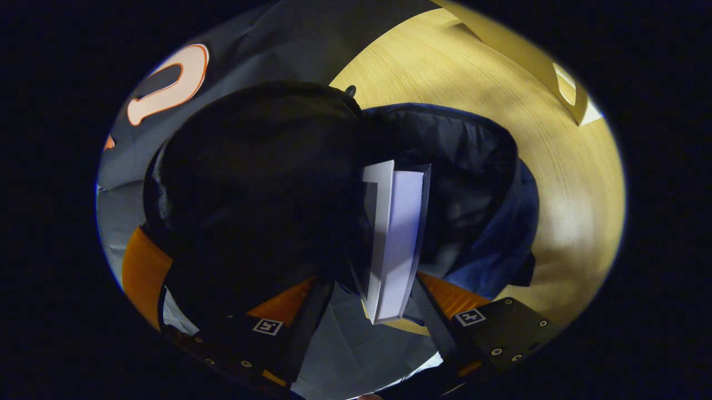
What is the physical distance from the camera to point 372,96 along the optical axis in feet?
1.088

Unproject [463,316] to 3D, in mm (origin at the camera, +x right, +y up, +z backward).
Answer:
(48, -58, -54)

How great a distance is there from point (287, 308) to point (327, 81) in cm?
61.3

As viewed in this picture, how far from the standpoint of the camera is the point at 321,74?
382mm

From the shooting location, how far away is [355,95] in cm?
37.4

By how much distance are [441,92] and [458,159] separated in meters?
0.147

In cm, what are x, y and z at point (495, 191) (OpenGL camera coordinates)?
(16.6, 1.8, -16.7)

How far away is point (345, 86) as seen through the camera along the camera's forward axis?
0.395m

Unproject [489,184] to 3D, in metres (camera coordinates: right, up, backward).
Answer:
(0.160, 0.027, -0.172)

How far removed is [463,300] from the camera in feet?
0.236

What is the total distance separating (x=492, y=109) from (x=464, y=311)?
10.68 inches

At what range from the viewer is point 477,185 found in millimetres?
182

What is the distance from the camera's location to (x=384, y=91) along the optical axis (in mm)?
303

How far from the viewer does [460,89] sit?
18.5 cm

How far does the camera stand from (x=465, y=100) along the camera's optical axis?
0.187 m
